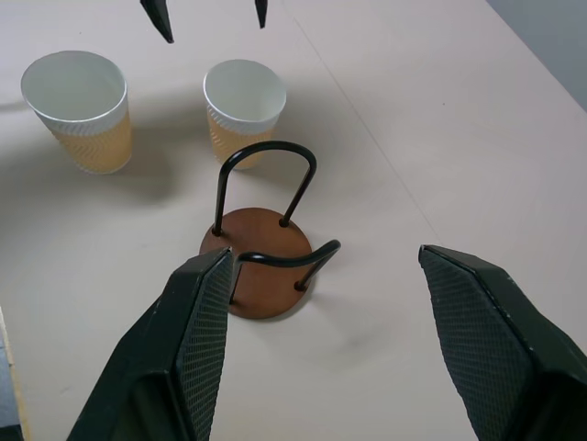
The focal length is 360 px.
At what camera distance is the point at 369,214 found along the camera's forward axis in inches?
14.78

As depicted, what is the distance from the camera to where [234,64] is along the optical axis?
0.318 m

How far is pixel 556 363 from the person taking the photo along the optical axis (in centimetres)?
5.9

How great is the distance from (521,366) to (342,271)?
0.918ft

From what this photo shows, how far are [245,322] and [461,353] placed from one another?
243 mm

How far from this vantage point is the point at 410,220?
0.382 metres

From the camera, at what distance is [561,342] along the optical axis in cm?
6.2

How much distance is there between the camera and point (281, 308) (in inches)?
12.12

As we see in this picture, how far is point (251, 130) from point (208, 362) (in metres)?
0.256

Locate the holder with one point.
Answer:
[265,265]

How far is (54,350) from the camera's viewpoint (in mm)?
278

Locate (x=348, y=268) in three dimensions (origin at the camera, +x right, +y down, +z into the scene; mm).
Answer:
(57, 45, 343)

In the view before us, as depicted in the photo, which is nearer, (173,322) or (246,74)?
(173,322)

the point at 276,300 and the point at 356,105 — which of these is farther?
the point at 356,105

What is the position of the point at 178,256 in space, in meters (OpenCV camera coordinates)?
(-0.098, 0.032, 0.320)

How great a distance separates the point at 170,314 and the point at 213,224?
270 mm

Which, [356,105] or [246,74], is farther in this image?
[356,105]

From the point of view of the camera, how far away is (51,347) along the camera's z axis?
27.9 centimetres
